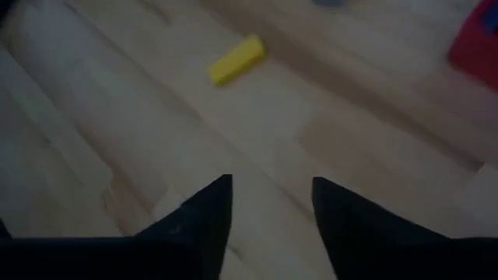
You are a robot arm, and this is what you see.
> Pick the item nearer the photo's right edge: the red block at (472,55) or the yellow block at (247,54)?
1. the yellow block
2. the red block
2. the red block
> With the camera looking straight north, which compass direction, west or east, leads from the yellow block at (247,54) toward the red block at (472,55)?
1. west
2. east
2. east
